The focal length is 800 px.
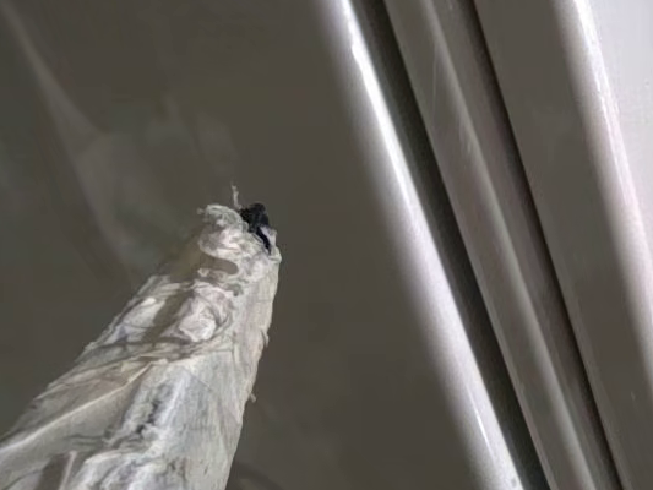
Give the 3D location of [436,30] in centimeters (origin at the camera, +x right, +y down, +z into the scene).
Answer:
(2.0, -3.8, 14.0)

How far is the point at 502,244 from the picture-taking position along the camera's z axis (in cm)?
15.2

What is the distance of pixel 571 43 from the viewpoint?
13.3 cm

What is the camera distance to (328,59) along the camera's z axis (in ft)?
0.475

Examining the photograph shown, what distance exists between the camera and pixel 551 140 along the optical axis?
143 millimetres

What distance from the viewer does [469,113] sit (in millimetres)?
145

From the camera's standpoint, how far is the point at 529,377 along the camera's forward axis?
0.527 feet

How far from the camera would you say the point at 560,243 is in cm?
15.0

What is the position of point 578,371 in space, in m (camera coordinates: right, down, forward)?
(0.052, 0.026, 0.158)

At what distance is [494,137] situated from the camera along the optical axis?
146mm

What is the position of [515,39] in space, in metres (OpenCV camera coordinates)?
(0.033, -0.036, 0.137)

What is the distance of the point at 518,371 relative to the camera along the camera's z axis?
0.528ft
